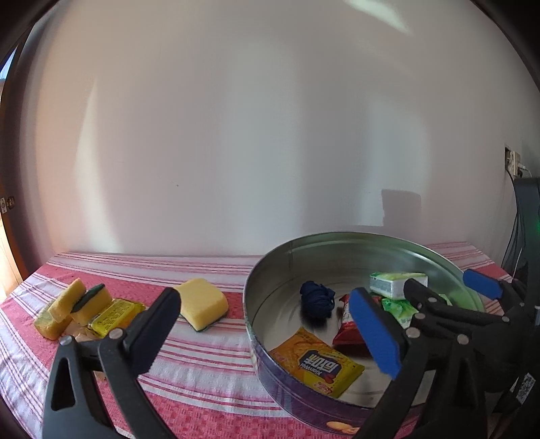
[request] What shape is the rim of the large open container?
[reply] The rim is round.
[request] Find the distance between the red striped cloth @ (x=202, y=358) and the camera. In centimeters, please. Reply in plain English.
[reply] The distance between the lens and the red striped cloth @ (x=202, y=358) is 17.4 centimetres.
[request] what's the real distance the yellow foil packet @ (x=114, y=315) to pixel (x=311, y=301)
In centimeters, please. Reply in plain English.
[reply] Measured point to point, the yellow foil packet @ (x=114, y=315) and pixel (x=311, y=301) are 23.6 centimetres apart.
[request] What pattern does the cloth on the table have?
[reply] The cloth has red and white stripes.
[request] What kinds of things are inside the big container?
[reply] An orange packet, a dark blue bundle, a red packet, a white and green box, and a green item.
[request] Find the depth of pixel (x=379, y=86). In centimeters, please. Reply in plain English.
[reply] Looking through the camera, pixel (x=379, y=86) is about 24.9 centimetres away.
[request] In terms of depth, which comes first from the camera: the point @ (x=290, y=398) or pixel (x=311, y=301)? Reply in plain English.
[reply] Depth-wise, of the point @ (x=290, y=398) and pixel (x=311, y=301), the nearer is the point @ (x=290, y=398).
